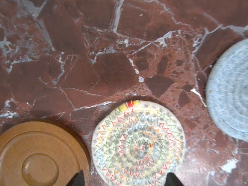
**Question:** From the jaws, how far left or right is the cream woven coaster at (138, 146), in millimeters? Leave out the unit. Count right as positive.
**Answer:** 17

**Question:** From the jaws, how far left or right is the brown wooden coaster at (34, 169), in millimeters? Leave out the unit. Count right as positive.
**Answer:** -99

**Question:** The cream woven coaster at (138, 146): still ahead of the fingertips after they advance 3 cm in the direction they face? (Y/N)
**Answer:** Y

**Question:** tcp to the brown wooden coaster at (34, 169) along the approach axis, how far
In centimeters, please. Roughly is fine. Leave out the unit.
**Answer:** 5

